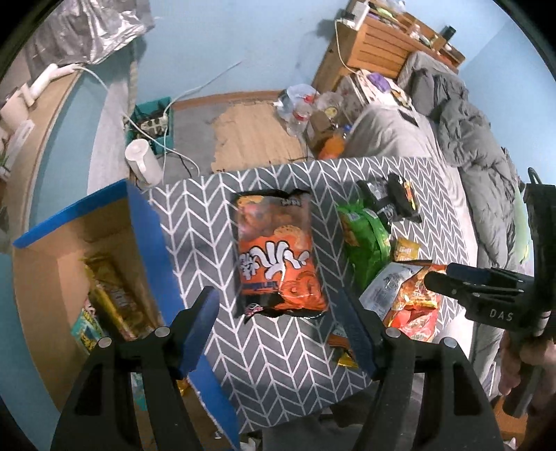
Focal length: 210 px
| lens-to-point at x=275, y=352 distance | 0.254 m. |
| the point at x=441, y=125 vs the point at x=289, y=321 nearer | The point at x=289, y=321. |
| the point at x=400, y=295 z distance from camera | 0.232 m. |
| depth of the point at x=284, y=126 | 1.214 m. |
| the point at x=236, y=334 camera range | 0.251 m. |
| measured depth of the point at x=296, y=366 | 0.253 m. |
